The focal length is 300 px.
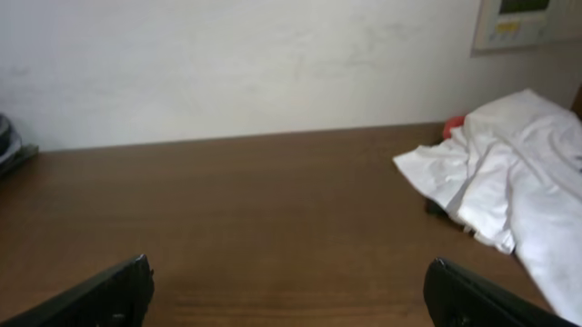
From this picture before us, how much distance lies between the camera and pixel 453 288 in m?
0.080

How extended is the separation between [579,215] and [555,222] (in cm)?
3.2

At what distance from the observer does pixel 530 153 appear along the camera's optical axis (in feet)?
1.352

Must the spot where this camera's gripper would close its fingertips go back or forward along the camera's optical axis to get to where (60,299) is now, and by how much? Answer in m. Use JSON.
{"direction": "back", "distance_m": 0.032}

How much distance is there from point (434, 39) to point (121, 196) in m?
0.613

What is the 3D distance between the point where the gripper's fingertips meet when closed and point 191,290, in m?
0.249

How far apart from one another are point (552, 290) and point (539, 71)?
1.614 ft

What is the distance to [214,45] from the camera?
1.812ft

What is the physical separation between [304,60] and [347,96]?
0.373 feet

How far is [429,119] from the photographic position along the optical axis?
617 mm

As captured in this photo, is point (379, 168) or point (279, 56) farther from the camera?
point (279, 56)

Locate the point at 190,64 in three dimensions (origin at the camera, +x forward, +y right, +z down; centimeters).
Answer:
(56.8, -18.9, -19.0)

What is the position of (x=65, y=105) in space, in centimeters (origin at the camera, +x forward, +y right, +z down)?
(60.9, -46.4, -11.8)

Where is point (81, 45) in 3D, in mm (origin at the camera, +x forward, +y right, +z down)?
(554, -392, -221)

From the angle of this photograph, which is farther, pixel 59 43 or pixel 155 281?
pixel 59 43

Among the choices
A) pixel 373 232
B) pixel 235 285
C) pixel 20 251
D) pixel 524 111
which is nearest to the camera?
pixel 235 285

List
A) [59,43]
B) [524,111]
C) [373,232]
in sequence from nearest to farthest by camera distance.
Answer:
[373,232] → [524,111] → [59,43]

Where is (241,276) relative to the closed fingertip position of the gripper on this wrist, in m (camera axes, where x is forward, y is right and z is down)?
(0.216, -0.049, 0.086)

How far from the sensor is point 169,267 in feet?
1.083

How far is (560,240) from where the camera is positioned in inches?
11.65

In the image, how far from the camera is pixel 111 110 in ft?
2.013

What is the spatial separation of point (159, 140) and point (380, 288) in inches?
21.44

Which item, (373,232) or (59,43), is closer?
(373,232)

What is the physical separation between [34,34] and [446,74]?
78.7 cm

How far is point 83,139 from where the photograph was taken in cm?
64.5

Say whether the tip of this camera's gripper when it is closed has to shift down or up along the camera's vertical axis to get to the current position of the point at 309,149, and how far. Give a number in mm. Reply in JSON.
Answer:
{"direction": "up", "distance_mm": 59}

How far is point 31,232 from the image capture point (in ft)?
1.345
